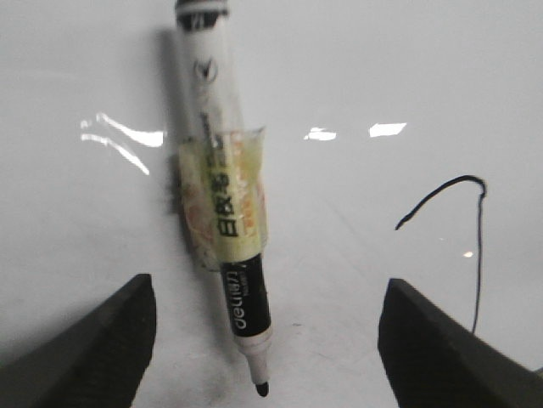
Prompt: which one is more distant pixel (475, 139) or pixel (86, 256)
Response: pixel (475, 139)

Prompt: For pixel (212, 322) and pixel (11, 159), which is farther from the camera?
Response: pixel (212, 322)

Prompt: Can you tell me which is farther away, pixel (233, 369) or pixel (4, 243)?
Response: pixel (233, 369)

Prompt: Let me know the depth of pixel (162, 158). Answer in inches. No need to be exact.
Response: about 6 inches

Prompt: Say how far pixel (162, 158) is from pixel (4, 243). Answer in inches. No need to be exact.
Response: about 2 inches

